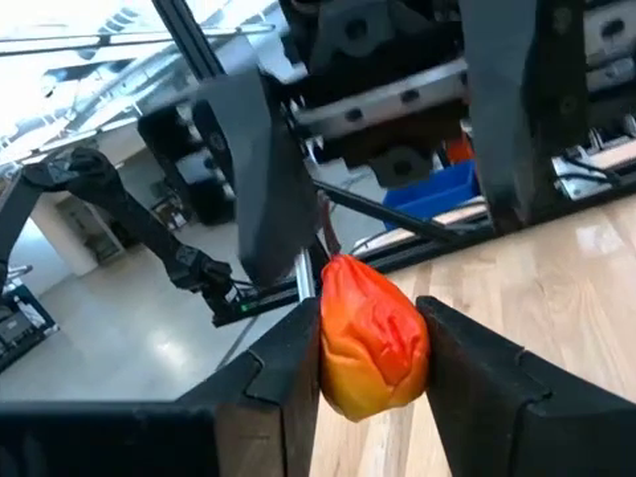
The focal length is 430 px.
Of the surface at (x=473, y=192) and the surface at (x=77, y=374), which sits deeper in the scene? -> The surface at (x=77, y=374)
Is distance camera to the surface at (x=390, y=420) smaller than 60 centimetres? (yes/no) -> Yes
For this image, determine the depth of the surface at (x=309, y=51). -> 15.7 centimetres
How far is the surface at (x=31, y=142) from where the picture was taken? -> 469.3 centimetres
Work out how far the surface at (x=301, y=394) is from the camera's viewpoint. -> 7.1 centimetres
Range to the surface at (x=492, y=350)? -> 7.3 centimetres
